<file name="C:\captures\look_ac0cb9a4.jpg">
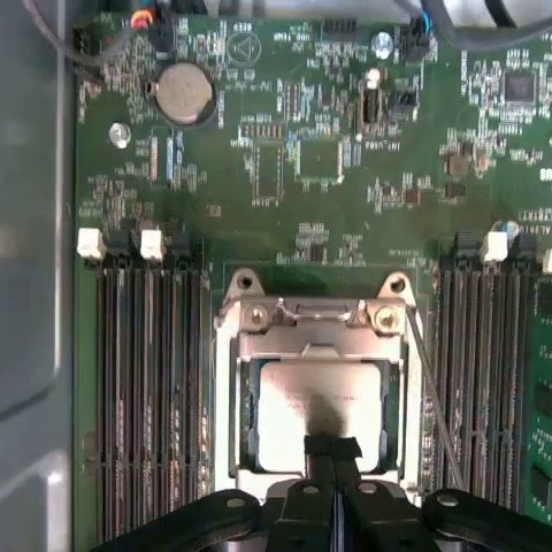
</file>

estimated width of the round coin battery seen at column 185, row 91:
0.022 m
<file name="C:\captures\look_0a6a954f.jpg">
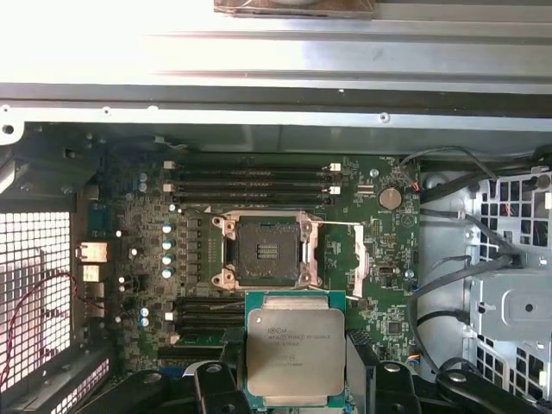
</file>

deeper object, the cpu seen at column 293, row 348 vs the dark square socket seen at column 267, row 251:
the dark square socket
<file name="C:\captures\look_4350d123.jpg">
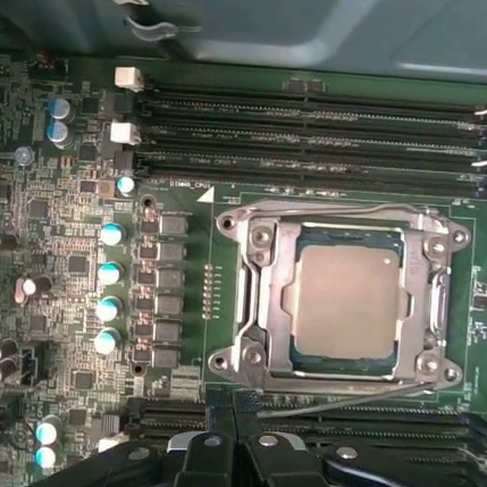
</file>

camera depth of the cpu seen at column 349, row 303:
0.176 m
